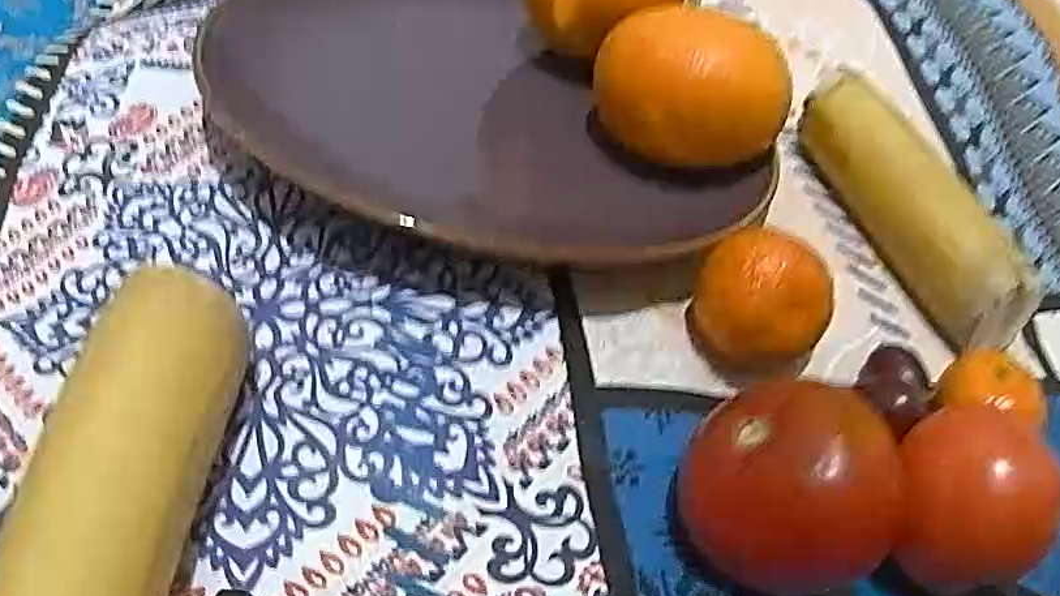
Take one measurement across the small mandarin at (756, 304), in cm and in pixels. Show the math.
Actual span ≈ 3.7 cm
Opposite edges: (698, 269), (819, 343)
Span in pixels = √((819 - 698)² + (343 - 269)²) = 142 px
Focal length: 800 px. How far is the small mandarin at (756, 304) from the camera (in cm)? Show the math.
Distance from the camera = focal length × actual span / span in pixels = 800 × 3.7 / 142 = 20.8 cm
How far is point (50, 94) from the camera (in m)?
0.228
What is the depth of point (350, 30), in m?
0.262
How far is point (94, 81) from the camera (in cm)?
23.1
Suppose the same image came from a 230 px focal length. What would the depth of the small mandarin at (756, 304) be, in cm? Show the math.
Distance from the camera = focal length × actual span / span in pixels = 230 × 3.7 / 142 = 6.0 cm
